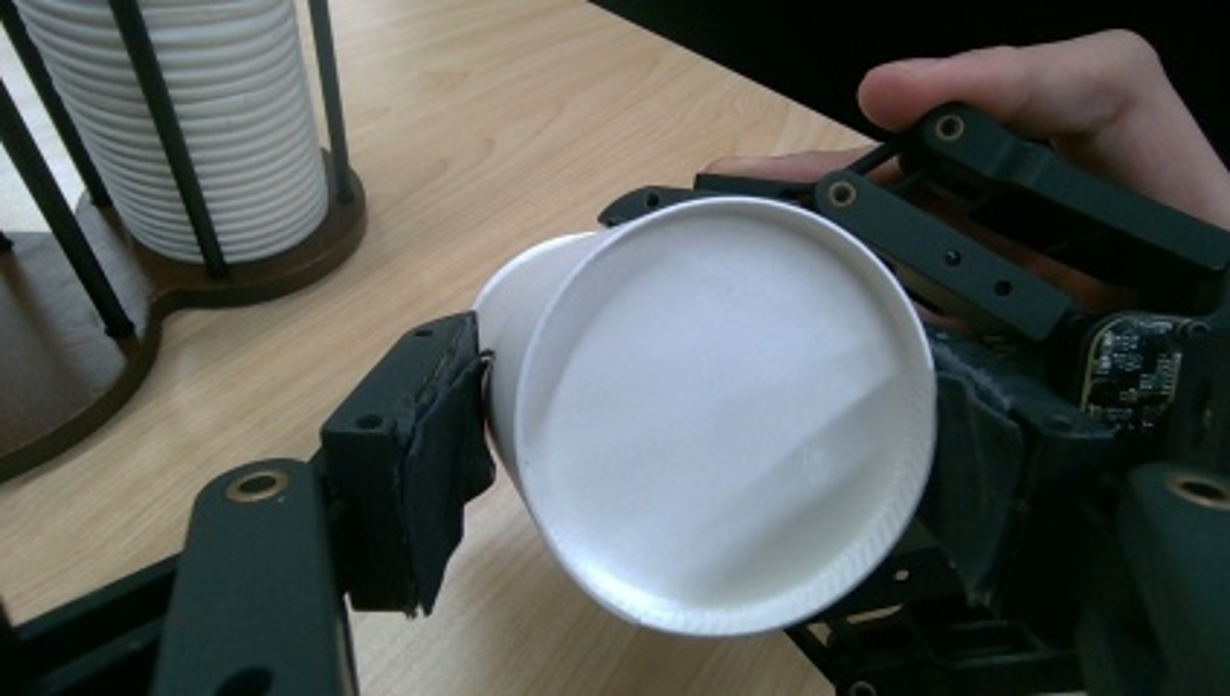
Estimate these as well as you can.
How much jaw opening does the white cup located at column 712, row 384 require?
6 centimeters.
